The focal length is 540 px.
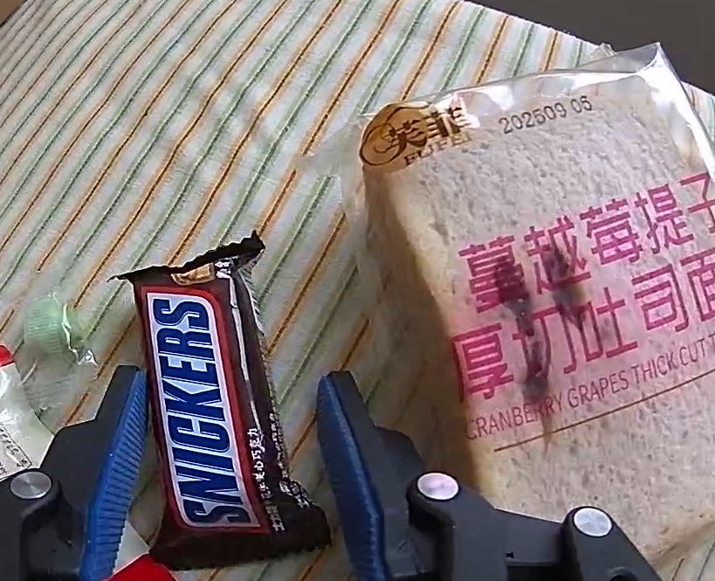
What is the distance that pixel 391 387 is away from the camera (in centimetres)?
12.8

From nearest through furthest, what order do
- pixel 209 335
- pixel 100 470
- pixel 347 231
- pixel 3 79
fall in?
1. pixel 100 470
2. pixel 209 335
3. pixel 347 231
4. pixel 3 79

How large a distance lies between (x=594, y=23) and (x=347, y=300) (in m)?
0.594

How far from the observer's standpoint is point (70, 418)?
0.123m

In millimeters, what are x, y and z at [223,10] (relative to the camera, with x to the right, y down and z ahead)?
(-45, -102, 173)

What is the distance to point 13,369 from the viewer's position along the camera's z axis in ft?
0.415

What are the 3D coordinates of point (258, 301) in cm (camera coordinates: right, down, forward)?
(-2.5, 0.3, 13.5)

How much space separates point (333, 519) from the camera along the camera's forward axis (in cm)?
11.7

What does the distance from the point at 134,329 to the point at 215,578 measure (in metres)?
0.068

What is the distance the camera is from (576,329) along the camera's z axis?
94mm

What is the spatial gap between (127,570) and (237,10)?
0.599ft

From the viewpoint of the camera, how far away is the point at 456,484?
3.33 inches

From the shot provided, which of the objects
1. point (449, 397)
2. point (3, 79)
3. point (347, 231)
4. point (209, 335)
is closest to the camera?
point (449, 397)

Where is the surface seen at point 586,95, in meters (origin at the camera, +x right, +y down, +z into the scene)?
(0.052, -0.040, 0.105)

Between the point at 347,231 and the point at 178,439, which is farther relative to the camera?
the point at 347,231

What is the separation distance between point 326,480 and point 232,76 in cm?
12.5

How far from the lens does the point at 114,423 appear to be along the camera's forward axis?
92 mm

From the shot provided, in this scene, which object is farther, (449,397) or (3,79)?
(3,79)

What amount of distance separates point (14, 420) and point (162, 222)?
0.232 ft

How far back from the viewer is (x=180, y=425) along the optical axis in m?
0.114

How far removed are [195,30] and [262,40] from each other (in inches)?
1.07

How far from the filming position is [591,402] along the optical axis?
9.1 centimetres

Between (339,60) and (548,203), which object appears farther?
(339,60)
